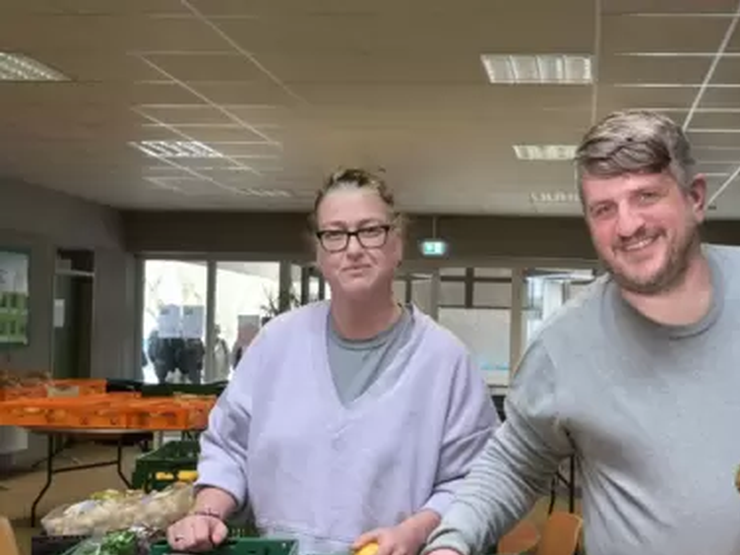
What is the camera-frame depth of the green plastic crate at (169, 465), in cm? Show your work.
Edge pixels: (130, 481), (199, 445)
True size across the view: about 27.3 cm
Size in the image = sqrt((199 - 130)^2 + (481 - 445)^2) = 78 px
Focal length: about 950 px
Distance = focal length * true size / size in the image = 950 * 27.3 / 78 = 332.5 cm
